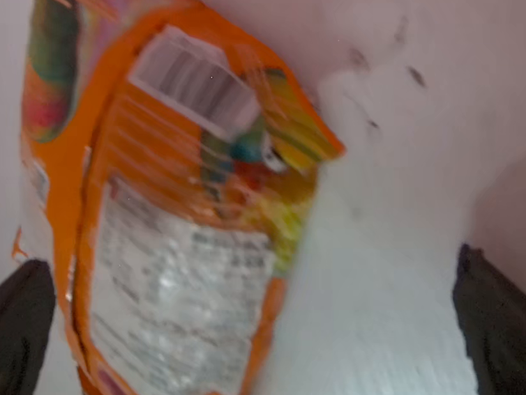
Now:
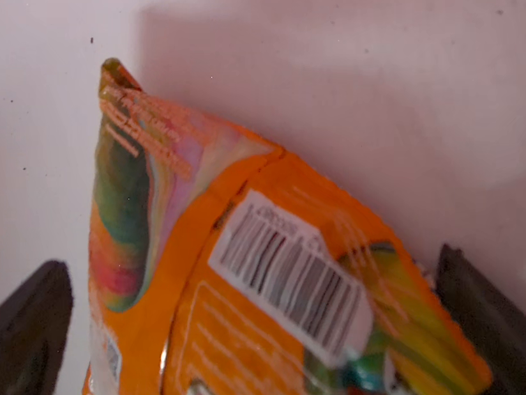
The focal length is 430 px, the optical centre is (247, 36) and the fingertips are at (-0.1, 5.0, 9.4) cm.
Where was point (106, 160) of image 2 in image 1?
[41, 17]
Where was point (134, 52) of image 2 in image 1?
out of view
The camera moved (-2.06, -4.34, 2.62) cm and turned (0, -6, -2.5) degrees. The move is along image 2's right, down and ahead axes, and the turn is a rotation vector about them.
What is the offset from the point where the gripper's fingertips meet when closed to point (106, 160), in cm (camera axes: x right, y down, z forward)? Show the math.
Same point in image 1: (41, 17)
Lens distortion: small
With the camera's turn undone = (41, 17) rotated by (0, 6, 2.5) degrees = (95, 10)
Parallax in y = 10 − 160 = -150 px
Pixels from centre = 10 − 36 = -26 px
Depth = (focal length × move down − pixels from centre × move ahead) / parallax = (430 × (-4.34) − (-26) × 2.62) / (-150) = (-1866.2 − (-68.12)) / (-150) = -1798.08 / (-150) = 12.0 cm
Right of the camera ≈ -3.9 cm
Down from the camera ≈ 3.2 cm
Offset = (right, down, depth) − fingertips = (-3.9, 3.2, 12.0) − (-0.1, 5.0, 9.4) = (-3.8, -1.8, 2.6) cm
Is that point where the fingertips would close? no
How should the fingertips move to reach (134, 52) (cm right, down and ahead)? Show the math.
Same point in image 1: out of view, so can't triangulate
Depth ≈ 17.3 cm
Right of the camera = (x − centre x) × depth / focal length = (134 − 247) × 17.3 / 430 = -4.5 cm
Down from the camera = (y − centre y) × depth / focal length = (52 − 36) × 17.3 / 430 = 0.6 cm
Offset = (right, down, depth) − fingertips = (-4.5, 0.6, 17.3) − (-0.1, 5.0, 9.4) = (-4.4, -4.4, 7.9) cm
Is that point where the fingertips would close? no
